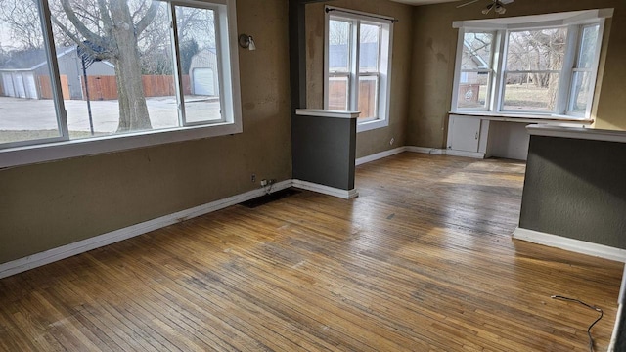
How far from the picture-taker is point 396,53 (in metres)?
6.64

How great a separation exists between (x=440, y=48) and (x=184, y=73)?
4.67m

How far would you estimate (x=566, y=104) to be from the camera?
6316mm

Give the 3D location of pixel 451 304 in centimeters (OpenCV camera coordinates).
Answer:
(88, 82, 253)

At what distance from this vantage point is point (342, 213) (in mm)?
4164

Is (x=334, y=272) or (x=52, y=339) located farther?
(x=334, y=272)

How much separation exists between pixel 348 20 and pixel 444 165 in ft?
8.79

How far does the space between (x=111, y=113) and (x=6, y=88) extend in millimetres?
757

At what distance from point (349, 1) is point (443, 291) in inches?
168

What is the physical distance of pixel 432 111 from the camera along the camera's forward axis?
7.13 metres

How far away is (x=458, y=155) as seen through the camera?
23.0 ft

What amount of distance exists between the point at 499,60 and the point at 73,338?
23.3 feet

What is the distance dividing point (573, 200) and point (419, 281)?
59.2 inches

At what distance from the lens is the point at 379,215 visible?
4102 millimetres

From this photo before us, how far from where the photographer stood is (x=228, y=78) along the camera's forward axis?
418 cm

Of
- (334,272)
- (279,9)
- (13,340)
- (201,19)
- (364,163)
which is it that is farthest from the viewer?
(364,163)

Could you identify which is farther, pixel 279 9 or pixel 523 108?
pixel 523 108

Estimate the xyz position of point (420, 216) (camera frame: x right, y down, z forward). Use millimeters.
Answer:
(1105, 419, 4078)

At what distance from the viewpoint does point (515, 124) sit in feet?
22.0

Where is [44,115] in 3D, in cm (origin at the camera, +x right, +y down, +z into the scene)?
(-206, -46, 304)

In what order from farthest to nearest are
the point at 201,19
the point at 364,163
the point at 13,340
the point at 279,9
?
the point at 364,163 → the point at 279,9 → the point at 201,19 → the point at 13,340

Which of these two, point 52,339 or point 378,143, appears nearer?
point 52,339

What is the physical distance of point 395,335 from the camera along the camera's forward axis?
223 cm
